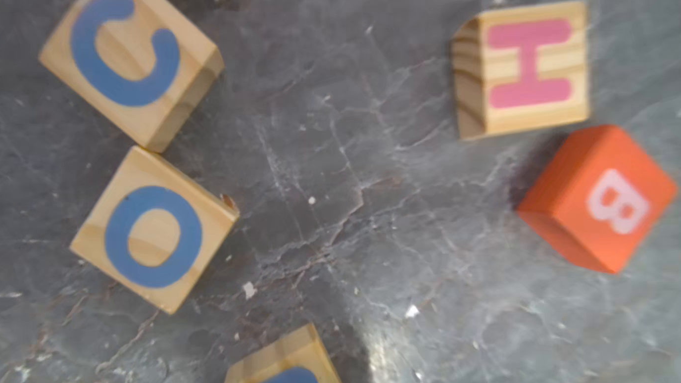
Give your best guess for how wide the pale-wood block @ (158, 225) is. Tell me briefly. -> About 3.0 centimeters, judging by the image.
